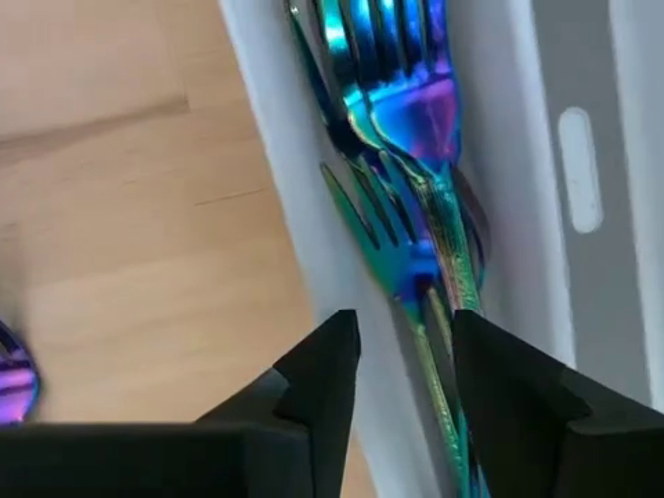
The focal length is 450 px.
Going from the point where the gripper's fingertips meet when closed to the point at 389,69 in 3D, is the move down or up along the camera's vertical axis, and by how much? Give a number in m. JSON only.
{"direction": "up", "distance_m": 0.067}

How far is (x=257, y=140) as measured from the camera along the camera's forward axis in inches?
5.62

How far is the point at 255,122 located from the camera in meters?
0.141

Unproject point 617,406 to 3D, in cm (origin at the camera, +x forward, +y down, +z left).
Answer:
(5.9, 2.2, -4.0)

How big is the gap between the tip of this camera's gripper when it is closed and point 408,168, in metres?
0.045

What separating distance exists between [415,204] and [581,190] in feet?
0.258

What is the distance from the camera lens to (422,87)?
0.116 m

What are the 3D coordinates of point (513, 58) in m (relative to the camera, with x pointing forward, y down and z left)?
(0.144, -0.063, -0.060)

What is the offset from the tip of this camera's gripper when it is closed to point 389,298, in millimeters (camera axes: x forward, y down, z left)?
(29, -5, 0)

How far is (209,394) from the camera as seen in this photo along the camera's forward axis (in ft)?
0.536

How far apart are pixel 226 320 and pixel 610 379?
152 millimetres

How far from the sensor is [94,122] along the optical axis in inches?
5.56

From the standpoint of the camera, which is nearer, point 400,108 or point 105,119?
point 400,108

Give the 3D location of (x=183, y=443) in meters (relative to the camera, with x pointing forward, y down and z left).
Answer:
(0.036, 0.015, 0.012)

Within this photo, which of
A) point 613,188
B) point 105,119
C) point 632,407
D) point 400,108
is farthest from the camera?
point 613,188

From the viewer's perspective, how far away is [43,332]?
0.515 ft

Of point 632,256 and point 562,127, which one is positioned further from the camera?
point 632,256

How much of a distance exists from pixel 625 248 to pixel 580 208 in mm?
31

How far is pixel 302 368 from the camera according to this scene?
2.93 inches

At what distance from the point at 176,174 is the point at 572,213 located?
14.1 centimetres

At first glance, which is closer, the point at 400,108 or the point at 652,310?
the point at 400,108

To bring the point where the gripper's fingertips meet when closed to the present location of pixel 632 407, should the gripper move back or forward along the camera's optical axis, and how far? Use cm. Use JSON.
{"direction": "back", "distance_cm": 5.0}

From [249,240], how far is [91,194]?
0.051 m

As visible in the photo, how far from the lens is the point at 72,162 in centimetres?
14.4

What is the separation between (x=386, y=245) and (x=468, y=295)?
29 millimetres

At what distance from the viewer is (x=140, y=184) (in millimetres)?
146

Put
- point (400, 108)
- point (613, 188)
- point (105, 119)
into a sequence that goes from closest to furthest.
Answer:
point (400, 108) → point (105, 119) → point (613, 188)
